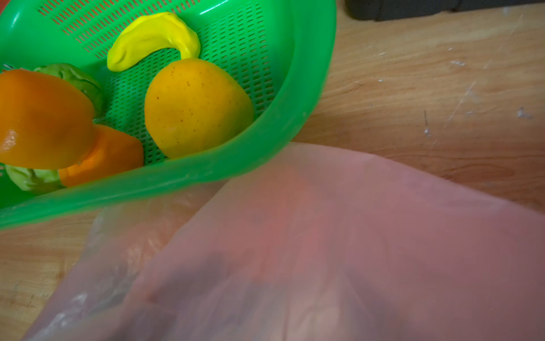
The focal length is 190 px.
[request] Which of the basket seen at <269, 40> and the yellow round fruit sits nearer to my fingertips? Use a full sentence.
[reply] Out of the basket and the yellow round fruit, the TCP is closer to the yellow round fruit.
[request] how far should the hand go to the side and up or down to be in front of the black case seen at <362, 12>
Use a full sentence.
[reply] Lining up the fingers on the black case means moving them 0.084 m to the right and 0.123 m up.
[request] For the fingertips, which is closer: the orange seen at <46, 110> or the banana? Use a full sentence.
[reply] When the orange seen at <46, 110> and the banana are compared by distance to the fingertips, the closer is the orange.
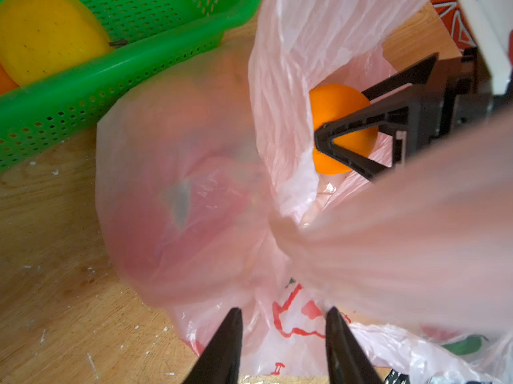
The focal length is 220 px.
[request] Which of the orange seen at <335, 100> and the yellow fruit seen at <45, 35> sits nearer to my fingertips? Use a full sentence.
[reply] Out of the orange seen at <335, 100> and the yellow fruit seen at <45, 35>, the TCP is closer to the orange.
